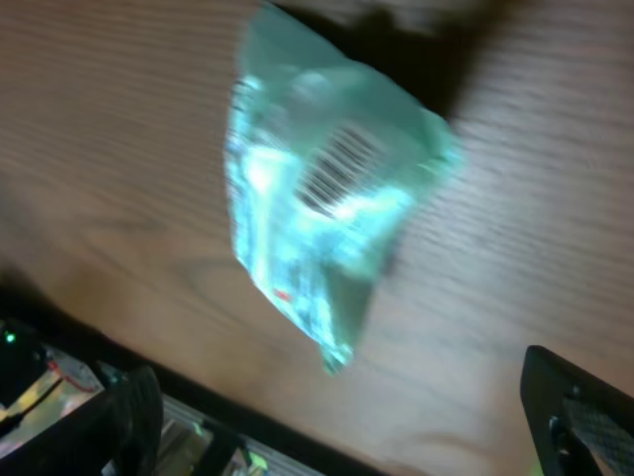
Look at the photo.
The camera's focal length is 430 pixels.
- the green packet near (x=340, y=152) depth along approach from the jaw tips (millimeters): 37
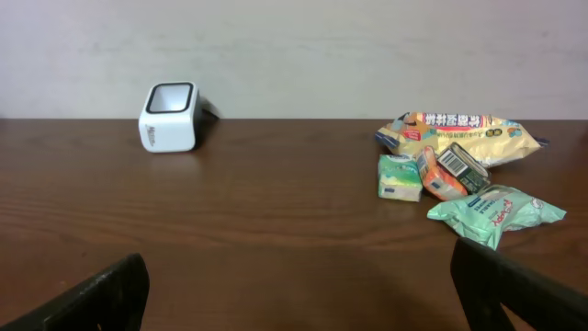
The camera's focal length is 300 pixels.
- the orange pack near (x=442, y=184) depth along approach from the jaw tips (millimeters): 253
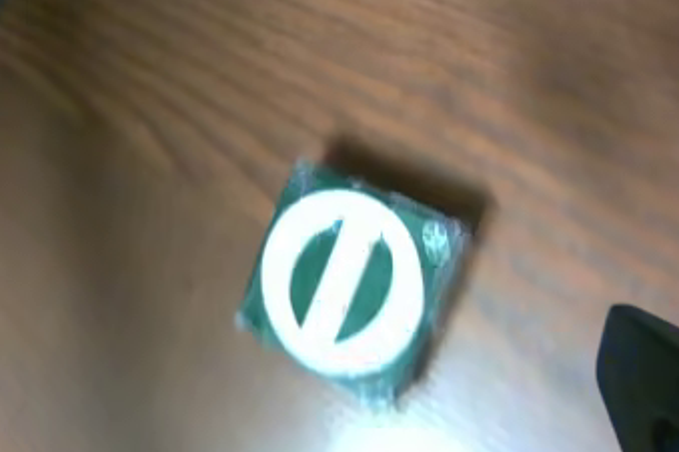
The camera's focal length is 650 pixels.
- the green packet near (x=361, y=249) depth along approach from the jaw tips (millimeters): 110
